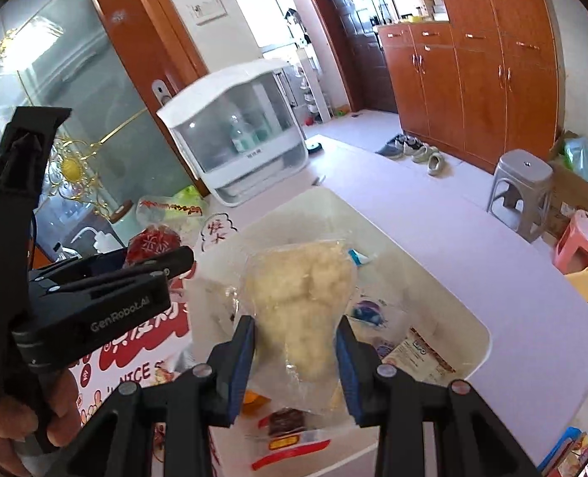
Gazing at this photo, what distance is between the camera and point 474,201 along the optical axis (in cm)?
126.3

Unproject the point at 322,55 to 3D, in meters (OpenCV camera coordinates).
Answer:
(0.350, -2.291, 2.566)

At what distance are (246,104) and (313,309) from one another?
51.4 centimetres

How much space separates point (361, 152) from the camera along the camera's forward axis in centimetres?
58.5

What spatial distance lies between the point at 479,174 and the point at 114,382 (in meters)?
2.09

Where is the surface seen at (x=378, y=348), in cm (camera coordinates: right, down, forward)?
(8.6, 11.1, 23.2)

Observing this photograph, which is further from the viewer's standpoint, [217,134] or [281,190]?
[281,190]

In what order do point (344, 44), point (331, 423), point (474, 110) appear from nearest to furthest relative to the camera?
point (331, 423), point (474, 110), point (344, 44)

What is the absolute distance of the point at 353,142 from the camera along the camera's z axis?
2.29 metres

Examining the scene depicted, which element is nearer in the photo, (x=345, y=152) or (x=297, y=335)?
(x=297, y=335)

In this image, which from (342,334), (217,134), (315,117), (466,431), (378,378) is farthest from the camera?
(315,117)

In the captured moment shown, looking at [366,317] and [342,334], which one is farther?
[366,317]

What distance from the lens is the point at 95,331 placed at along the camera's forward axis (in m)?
0.07

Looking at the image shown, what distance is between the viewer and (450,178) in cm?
147.9

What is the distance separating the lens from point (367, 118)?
8.732ft

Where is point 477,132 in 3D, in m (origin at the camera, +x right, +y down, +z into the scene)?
(1.226, -0.742, 1.282)

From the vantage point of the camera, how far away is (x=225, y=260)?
14.58 inches

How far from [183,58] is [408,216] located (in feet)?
2.13

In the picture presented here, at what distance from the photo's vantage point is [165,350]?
359 millimetres

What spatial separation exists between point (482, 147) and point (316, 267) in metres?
1.86

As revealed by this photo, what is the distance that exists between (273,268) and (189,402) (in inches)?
3.00

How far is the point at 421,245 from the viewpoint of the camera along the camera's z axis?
337mm

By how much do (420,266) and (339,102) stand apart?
3353 millimetres
